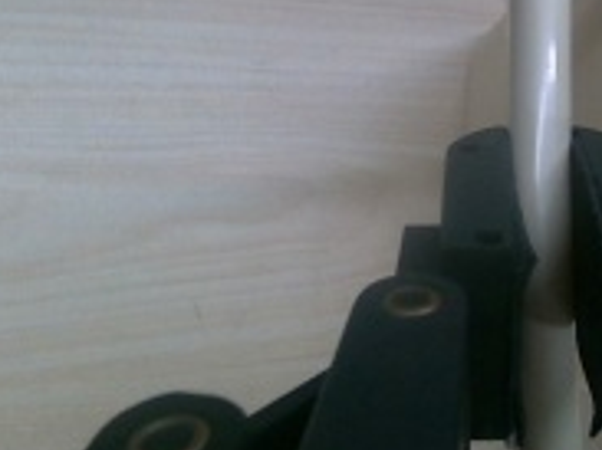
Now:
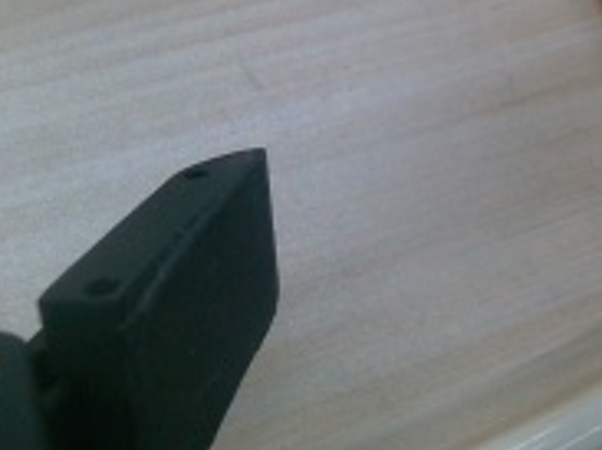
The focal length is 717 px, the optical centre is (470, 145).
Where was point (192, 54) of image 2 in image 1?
[167, 290]
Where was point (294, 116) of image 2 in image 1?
[214, 338]
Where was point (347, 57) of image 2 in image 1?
[257, 305]
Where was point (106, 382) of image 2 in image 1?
on the gripper
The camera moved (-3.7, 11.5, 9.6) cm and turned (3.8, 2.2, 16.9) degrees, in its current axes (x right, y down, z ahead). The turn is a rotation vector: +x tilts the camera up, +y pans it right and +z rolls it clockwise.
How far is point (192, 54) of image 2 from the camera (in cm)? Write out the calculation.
Match in image 1: (167, 290)
Lens distortion: small
Without the rotation = (167, 290) rotated by (-3.8, -2.2, -16.9) degrees = (193, 432)
Parallax in y = 432 - 54 = 378 px
Pixels from centre = 432 - 145 = 287 px
Depth = (focal length · move down - pixels from centre · move ahead) / parallax = (717 · 11.5 - 287 · 9.6) / 378 = (8245.5 - 2755.2) / 378 = 5490.3 / 378 = 14.5 cm
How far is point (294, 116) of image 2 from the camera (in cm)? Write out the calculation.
Match in image 1: (214, 338)
Lens distortion: small
Without the rotation = (214, 338) rotated by (-3.8, -2.2, -16.9) degrees = (254, 466)
Parallax in y = 466 - 116 = 350 px
Pixels from centre = 466 - 145 = 321 px
Depth = (focal length · move down - pixels from centre · move ahead) / parallax = (717 · 11.5 - 321 · 9.6) / 350 = (8245.5 - 3081.6) / 350 = 5163.9 / 350 = 14.8 cm
